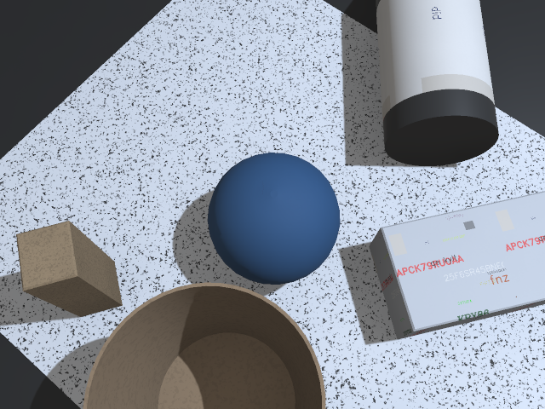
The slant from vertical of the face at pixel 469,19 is 62°.
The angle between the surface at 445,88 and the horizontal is 8°.
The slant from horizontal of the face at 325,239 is 63°.
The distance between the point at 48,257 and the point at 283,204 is 10.2 centimeters.
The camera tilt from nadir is 21°.
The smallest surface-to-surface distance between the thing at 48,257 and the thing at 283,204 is 5.5 centimeters.
